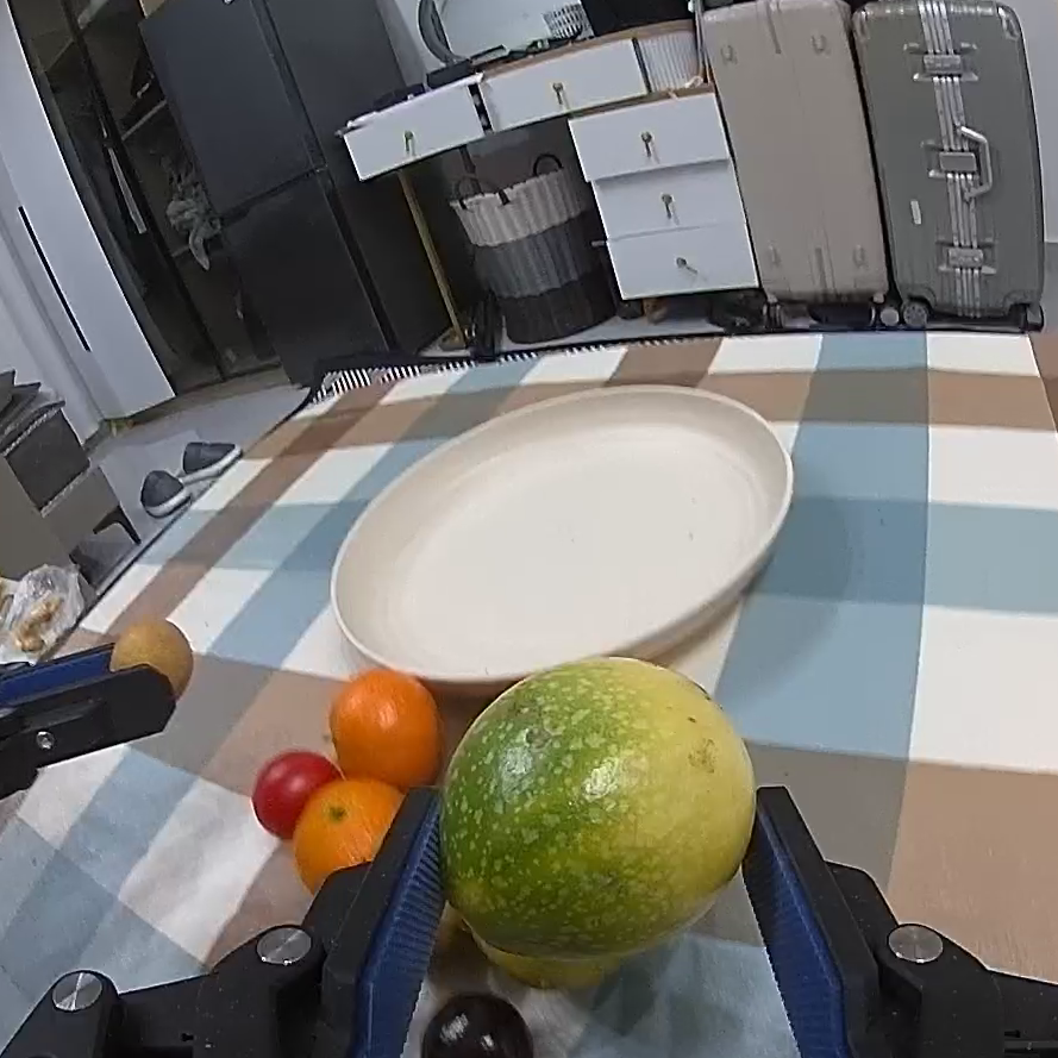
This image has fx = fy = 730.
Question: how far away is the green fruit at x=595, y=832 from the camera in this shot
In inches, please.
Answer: 3.6

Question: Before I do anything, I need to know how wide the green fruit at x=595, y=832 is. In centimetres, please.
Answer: 4.9

